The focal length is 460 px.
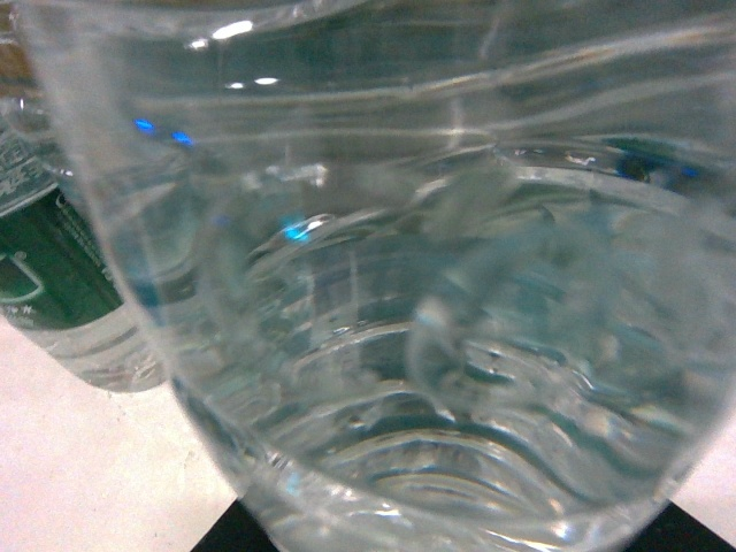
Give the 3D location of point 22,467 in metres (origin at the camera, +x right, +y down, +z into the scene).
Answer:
(-0.165, 0.084, 0.211)

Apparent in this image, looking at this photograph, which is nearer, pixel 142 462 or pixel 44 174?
pixel 44 174

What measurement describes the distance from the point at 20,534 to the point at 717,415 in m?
0.281

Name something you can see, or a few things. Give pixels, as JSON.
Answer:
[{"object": "clear ribbed water", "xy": [438, 299]}]

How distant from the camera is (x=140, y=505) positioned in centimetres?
19.5

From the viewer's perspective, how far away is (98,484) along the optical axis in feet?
0.665

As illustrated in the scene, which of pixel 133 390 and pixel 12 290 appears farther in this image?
pixel 133 390

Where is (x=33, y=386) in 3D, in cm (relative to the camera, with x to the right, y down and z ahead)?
(-18.1, 5.3, 23.9)

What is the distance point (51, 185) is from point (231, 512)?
0.122m

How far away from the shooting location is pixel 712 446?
0.594 ft

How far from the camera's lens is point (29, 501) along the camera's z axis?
0.201 m

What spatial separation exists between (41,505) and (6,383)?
0.081 meters

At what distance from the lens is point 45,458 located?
213mm

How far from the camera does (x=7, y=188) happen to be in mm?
138

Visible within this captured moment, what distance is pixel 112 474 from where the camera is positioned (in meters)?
0.205

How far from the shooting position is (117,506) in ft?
0.641
